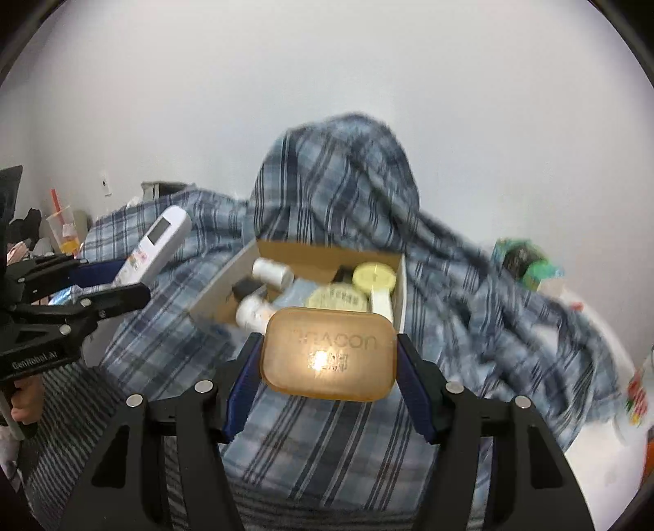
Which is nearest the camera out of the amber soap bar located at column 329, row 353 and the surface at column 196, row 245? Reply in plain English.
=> Out of the amber soap bar located at column 329, row 353 and the surface at column 196, row 245, closest to the camera is the amber soap bar located at column 329, row 353.
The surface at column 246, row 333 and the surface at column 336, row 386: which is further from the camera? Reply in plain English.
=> Of the pair the surface at column 246, row 333 and the surface at column 336, row 386, the one farther out is the surface at column 246, row 333.
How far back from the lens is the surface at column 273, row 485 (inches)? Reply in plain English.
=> The surface at column 273, row 485 sits 5.8in from the camera.
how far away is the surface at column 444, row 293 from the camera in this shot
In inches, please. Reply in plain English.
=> Judging by eye, the surface at column 444, row 293 is 12.3in from the camera.
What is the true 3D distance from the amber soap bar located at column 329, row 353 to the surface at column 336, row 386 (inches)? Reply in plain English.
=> Measured point to point, the amber soap bar located at column 329, row 353 and the surface at column 336, row 386 are 0.6in apart.
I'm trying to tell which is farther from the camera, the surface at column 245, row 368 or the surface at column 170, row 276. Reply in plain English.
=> Between the surface at column 245, row 368 and the surface at column 170, row 276, the more distant from the lens is the surface at column 170, row 276.
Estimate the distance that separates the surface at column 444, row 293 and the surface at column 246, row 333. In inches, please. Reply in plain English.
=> The estimated distance from the surface at column 246, row 333 to the surface at column 444, row 293 is 10.0in.
